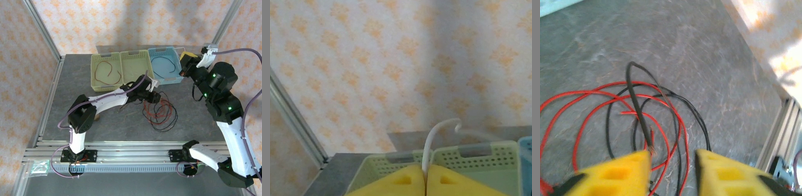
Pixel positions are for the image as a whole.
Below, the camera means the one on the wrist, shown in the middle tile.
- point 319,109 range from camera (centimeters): 96.1
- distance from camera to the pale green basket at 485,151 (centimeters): 69.1
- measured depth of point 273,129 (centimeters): 96.3
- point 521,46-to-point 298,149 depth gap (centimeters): 46.5
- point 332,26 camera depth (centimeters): 74.0
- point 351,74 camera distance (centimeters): 81.4
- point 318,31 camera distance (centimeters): 76.7
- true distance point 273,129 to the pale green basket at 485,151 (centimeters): 66.3
